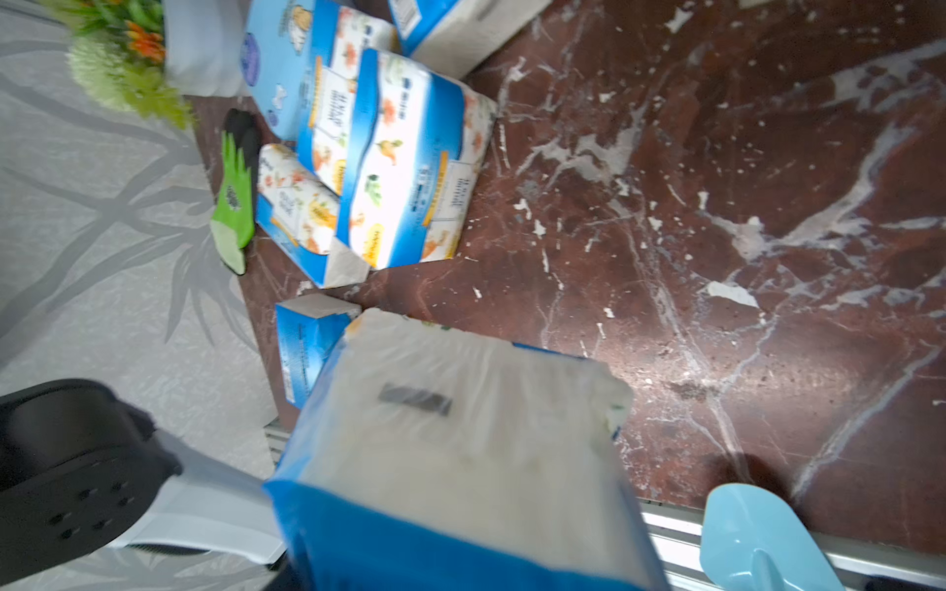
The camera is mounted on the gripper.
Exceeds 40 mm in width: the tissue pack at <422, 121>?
yes

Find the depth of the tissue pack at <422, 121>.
216 mm

